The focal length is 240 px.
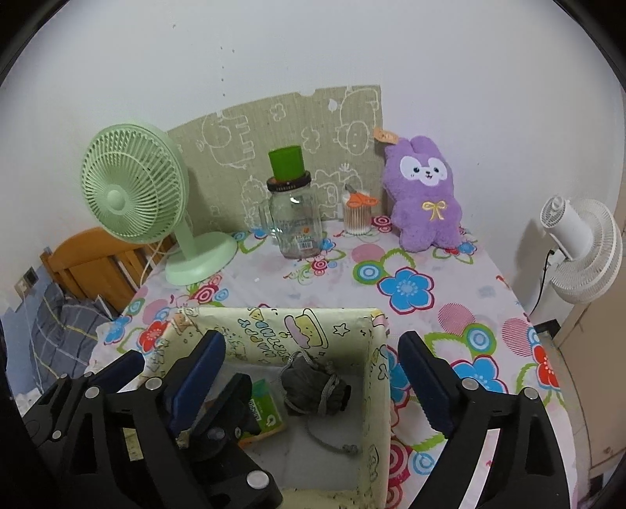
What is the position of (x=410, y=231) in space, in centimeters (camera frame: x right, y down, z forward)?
(16.6, -6.0, 37.5)

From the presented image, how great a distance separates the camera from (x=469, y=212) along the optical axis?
1.606 feet

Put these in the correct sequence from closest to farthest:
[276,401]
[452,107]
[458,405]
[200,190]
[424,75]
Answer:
[458,405]
[276,401]
[424,75]
[452,107]
[200,190]

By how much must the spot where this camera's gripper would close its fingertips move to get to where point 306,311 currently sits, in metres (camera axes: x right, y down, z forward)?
(-0.005, -0.002, 0.064)

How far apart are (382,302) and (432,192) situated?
0.206 m

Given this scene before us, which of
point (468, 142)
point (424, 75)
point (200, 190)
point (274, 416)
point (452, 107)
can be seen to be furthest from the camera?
point (200, 190)

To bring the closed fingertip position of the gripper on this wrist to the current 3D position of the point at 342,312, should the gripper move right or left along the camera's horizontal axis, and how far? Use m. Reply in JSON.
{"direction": "right", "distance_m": 0.023}

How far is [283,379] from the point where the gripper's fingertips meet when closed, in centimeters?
9.4

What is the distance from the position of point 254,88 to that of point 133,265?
0.610 m

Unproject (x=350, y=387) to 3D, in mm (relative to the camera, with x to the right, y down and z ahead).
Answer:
(36, 107, 197)

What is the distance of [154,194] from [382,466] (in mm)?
384

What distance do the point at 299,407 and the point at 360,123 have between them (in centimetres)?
46.7

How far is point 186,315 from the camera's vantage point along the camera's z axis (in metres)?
0.215

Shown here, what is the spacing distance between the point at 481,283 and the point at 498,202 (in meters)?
0.328

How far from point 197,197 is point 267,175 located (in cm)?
18.2

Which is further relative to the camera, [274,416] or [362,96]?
[362,96]

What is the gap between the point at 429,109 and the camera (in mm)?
362

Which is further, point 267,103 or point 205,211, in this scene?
point 205,211

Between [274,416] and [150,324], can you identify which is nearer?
[274,416]

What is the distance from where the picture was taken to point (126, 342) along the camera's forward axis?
0.315 meters

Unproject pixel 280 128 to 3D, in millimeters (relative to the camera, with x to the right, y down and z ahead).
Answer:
(-60, -274, 416)

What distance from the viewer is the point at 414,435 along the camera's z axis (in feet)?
0.562

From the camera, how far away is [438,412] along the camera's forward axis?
0.065m

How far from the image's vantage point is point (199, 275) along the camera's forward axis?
0.424 metres

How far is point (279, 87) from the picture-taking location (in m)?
0.362

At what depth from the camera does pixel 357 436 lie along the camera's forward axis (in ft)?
0.581

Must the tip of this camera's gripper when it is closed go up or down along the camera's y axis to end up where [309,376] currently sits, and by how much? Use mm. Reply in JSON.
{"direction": "down", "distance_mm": 57}
